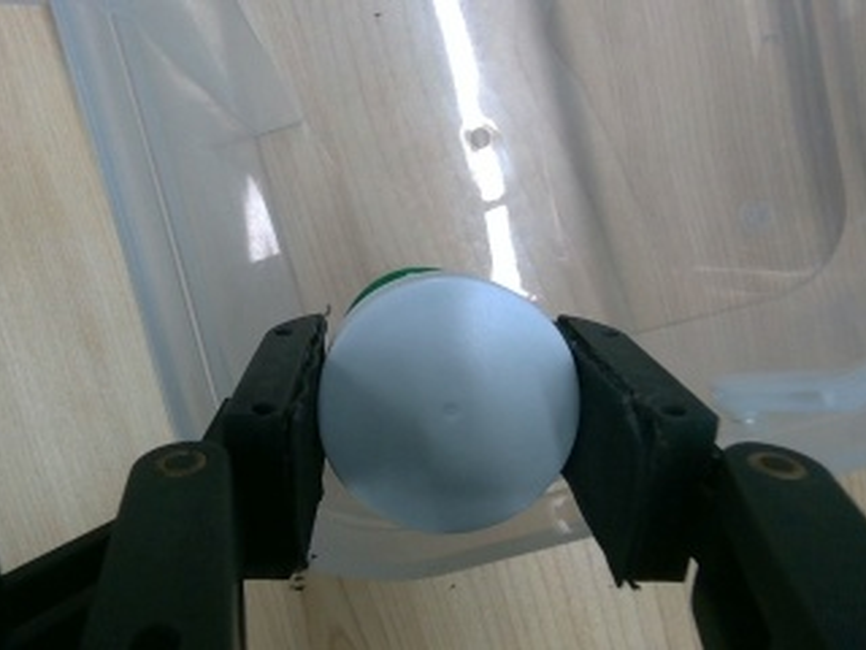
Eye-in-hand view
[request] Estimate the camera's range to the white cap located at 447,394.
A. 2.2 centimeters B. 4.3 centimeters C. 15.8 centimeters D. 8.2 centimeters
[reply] D
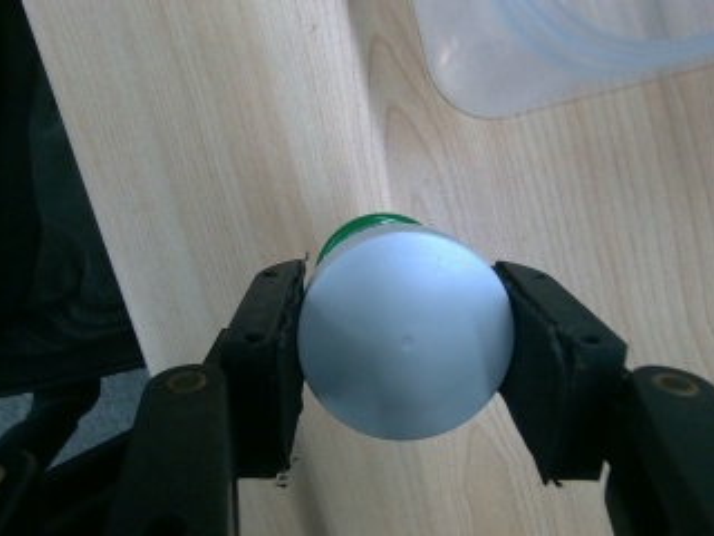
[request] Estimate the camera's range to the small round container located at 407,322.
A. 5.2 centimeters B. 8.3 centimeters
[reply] B
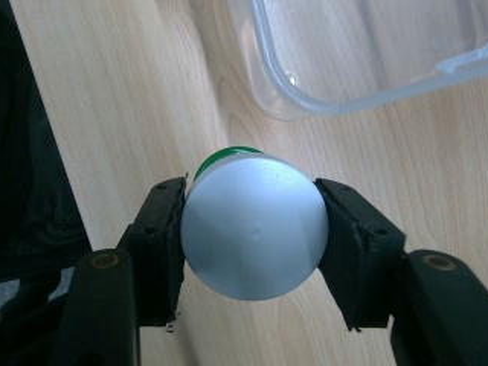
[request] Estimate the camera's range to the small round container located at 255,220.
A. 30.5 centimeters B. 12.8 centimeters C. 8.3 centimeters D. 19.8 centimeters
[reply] C
